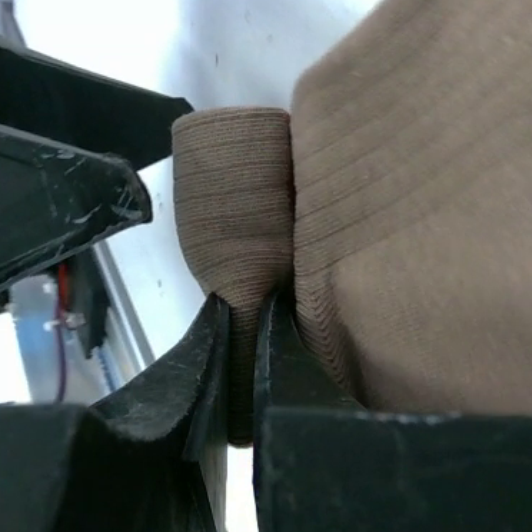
The Euclidean distance from the gripper fingertips to the tan-brown ribbed fabric sock near (505, 139) is 3.1 in.
